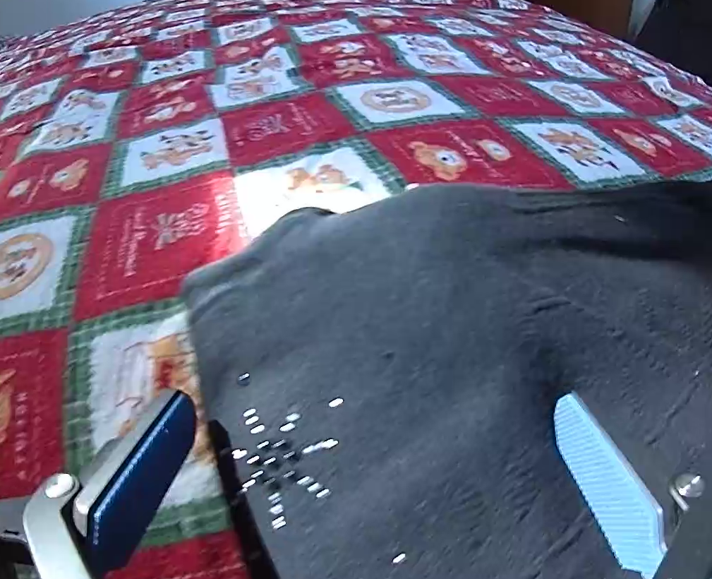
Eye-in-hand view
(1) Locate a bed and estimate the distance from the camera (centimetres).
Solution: (315, 105), 30.6 cm
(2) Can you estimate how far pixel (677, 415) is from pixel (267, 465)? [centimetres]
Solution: About 13.0 cm.
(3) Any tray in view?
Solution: No.
